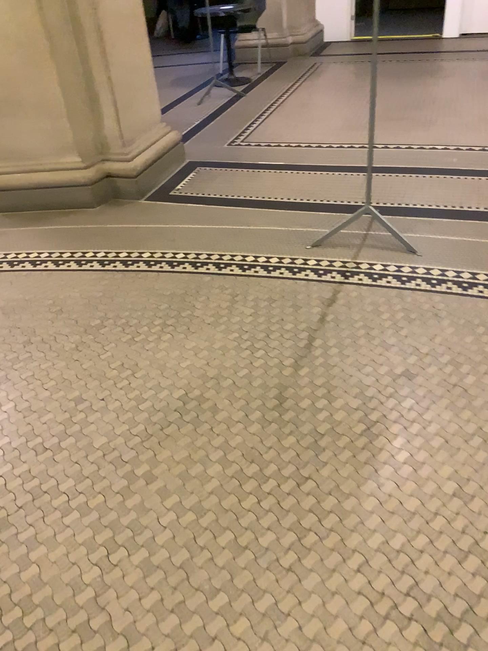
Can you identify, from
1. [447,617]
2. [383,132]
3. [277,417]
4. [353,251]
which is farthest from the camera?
[383,132]

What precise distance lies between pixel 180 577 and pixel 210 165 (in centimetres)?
301

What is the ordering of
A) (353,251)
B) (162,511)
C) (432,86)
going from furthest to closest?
(432,86) > (353,251) > (162,511)

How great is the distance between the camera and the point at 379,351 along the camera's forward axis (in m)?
2.01

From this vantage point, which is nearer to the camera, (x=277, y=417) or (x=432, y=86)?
(x=277, y=417)

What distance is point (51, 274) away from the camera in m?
2.73

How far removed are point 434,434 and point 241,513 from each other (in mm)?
645

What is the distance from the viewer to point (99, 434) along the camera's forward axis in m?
1.79

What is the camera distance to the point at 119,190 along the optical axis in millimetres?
3416

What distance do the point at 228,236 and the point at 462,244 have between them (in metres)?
1.18

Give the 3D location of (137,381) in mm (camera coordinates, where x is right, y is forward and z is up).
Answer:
(-389, 1986, -232)

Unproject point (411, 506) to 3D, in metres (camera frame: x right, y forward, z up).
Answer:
(0.46, 1.47, -0.51)

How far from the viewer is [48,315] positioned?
2.42 meters

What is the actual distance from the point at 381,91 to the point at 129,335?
3.93 metres

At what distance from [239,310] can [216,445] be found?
0.76m

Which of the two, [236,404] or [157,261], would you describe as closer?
[236,404]

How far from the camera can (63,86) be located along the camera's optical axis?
3.05 meters

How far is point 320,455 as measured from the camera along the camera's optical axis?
164 centimetres

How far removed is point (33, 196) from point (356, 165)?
83.2 inches

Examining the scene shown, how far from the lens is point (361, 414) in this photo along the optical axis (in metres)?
1.76

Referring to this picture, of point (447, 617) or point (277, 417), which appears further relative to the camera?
point (277, 417)

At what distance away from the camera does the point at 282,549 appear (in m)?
1.39

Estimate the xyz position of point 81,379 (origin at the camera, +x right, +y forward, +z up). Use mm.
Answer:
(-607, 2027, -227)
